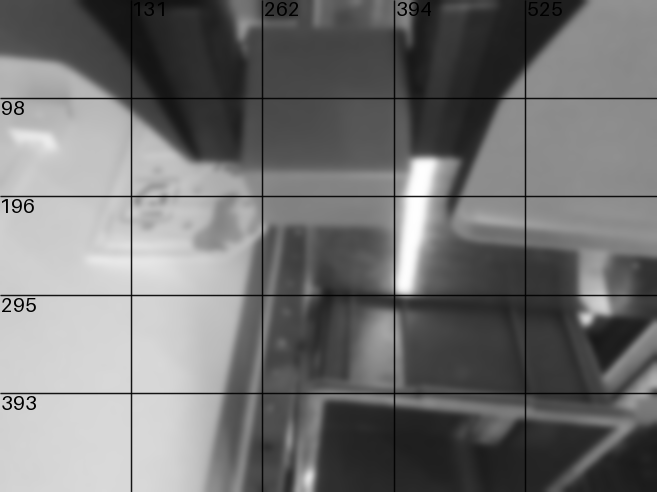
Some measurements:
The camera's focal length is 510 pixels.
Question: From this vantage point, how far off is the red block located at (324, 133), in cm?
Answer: approx. 9.9 centimeters

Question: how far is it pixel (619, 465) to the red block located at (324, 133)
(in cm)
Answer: approx. 114.2 centimeters

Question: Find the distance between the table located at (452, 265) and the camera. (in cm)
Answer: approx. 55.4 centimeters

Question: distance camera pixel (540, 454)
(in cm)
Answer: approx. 70.7 centimeters

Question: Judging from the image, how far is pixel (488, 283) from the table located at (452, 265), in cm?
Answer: approx. 5.5 centimeters

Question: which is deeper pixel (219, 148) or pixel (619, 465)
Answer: pixel (619, 465)

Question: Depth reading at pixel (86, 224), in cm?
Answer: approx. 91.5 centimeters

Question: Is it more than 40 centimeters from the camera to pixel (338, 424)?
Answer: yep

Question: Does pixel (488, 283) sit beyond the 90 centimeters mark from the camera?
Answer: nope

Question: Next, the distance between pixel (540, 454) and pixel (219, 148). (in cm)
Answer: approx. 73.6 centimeters

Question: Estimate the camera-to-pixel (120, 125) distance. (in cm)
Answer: approx. 105.6 centimeters

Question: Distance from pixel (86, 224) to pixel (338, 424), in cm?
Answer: approx. 58.7 centimeters

